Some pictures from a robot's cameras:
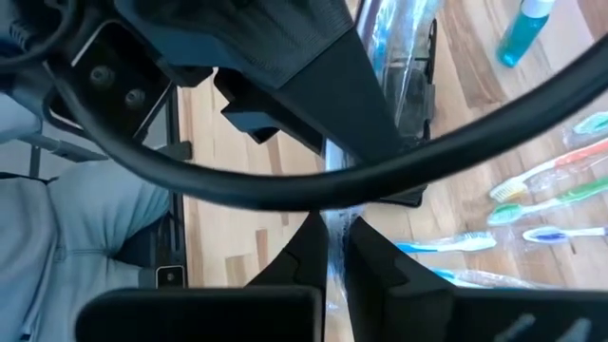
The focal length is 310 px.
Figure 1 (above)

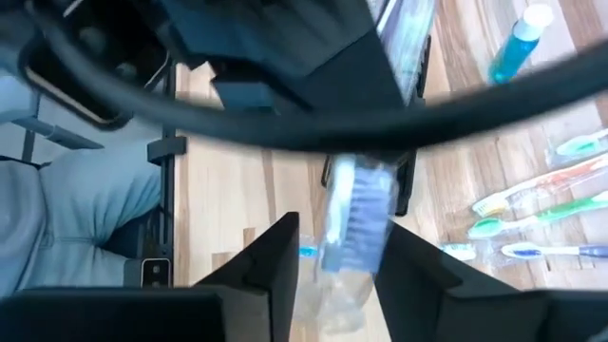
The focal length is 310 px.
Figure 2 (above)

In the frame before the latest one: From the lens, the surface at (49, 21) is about 0.10 m away.
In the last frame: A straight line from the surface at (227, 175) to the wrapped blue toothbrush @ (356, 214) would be 0.32 m long.
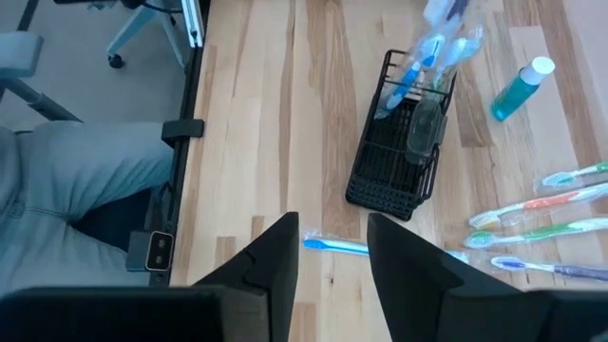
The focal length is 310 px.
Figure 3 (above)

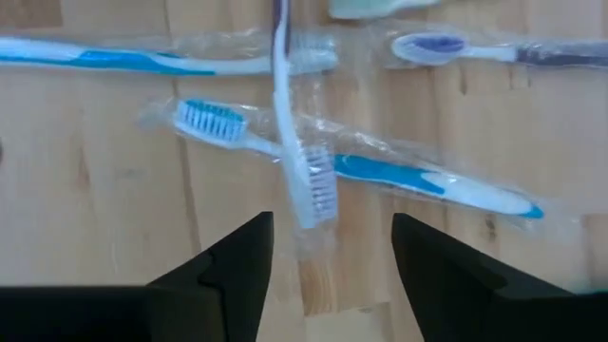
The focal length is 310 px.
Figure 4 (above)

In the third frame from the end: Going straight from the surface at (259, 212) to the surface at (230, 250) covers 0.06 m.
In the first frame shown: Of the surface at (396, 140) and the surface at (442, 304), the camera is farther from the surface at (396, 140).
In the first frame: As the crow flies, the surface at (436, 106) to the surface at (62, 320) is 0.79 m.
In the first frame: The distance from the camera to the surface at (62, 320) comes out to 0.63 m.
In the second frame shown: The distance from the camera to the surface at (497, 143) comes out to 0.33 m.
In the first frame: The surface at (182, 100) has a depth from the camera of 0.44 m.
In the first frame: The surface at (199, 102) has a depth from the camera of 0.44 m.
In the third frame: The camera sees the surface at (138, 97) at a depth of 1.51 m.
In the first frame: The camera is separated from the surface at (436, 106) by 0.35 m.
